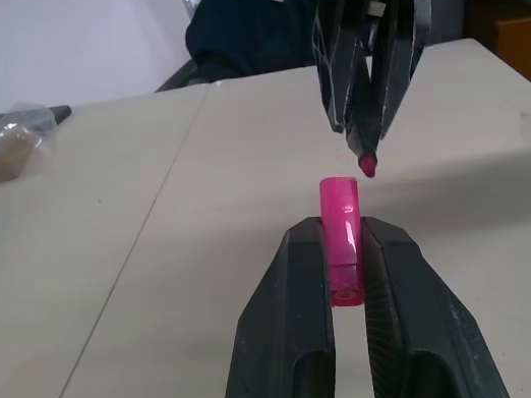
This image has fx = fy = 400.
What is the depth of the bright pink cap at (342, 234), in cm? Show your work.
Physical size ≈ 3.0 cm
Endpoints: (338, 177), (347, 305)
Size in pixels = √((347 - 338)² + (305 - 177)²) = 128 px
Depth = focal length × physical size / size in pixels = 400 × 3.0 / 128 = 9.4 cm
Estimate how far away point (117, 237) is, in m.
0.337
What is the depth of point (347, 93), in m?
0.115
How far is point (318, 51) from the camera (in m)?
0.121
